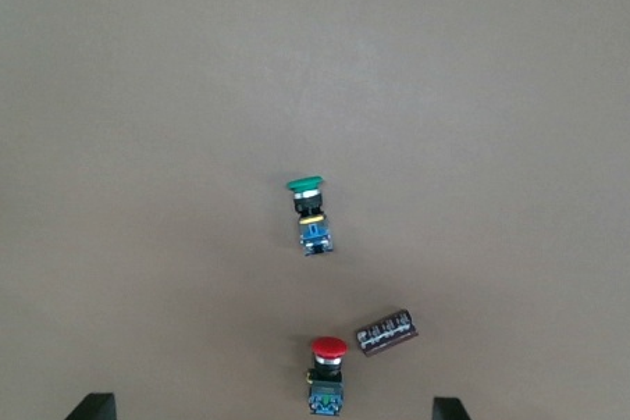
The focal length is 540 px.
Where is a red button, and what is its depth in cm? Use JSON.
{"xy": [326, 372], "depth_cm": 57.0}
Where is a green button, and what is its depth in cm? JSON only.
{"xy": [309, 214], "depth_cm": 55.0}
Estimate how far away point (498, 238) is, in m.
0.58
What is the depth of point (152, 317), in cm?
60.0
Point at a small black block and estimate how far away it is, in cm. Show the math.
Position in the image: (388, 330)
Edge pixels: (359, 344), (412, 320)
Size in pixels = √((412 − 359)² + (344 − 320)²) = 58 px
Real size ≈ 6.2 cm
Depth = focal length × real size / size in pixels = 540 × 6.2 / 58 = 57.7 cm
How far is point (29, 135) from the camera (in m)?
0.58
